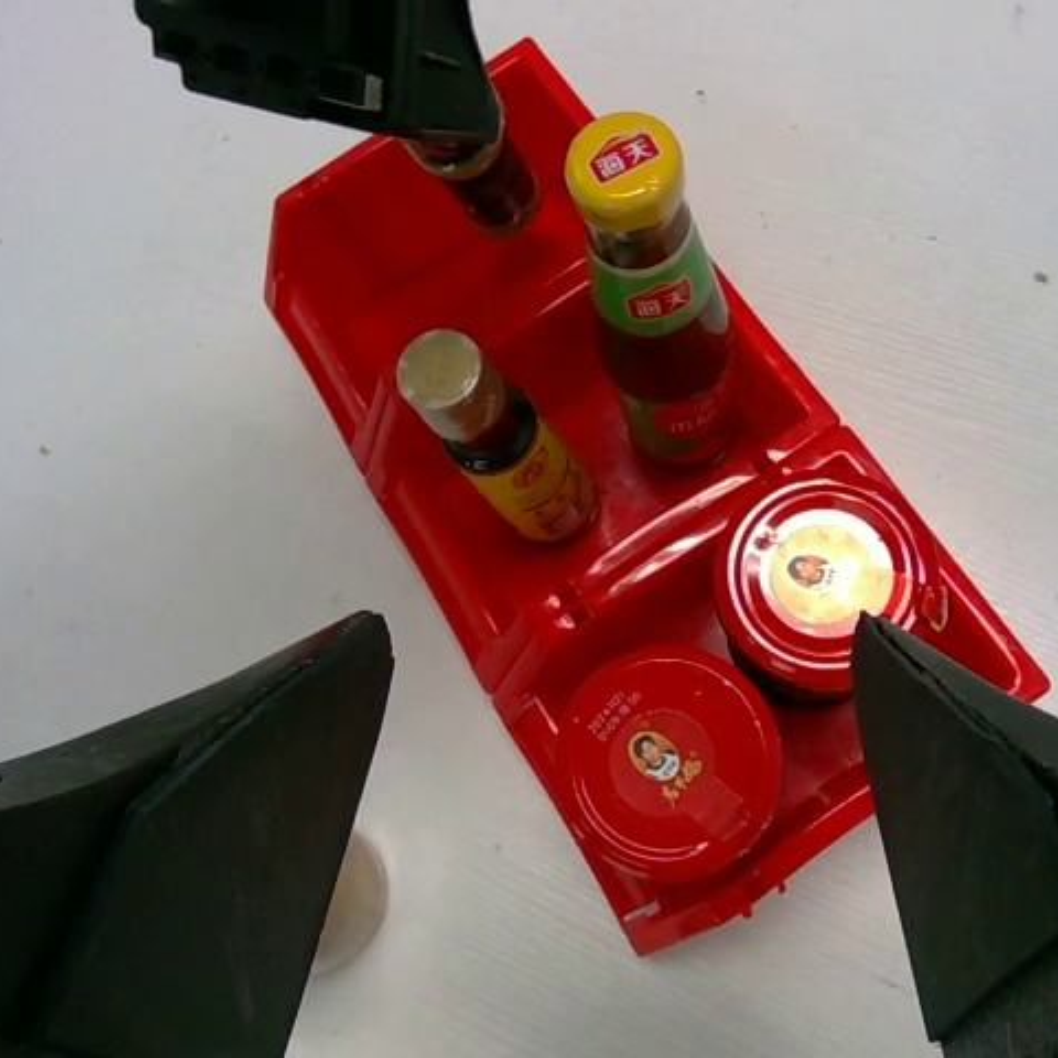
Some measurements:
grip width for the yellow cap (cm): 3.2
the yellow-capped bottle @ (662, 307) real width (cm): 4.2
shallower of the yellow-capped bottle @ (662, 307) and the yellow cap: yellow cap
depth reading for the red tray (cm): 44.7
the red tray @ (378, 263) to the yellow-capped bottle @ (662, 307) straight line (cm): 23.3
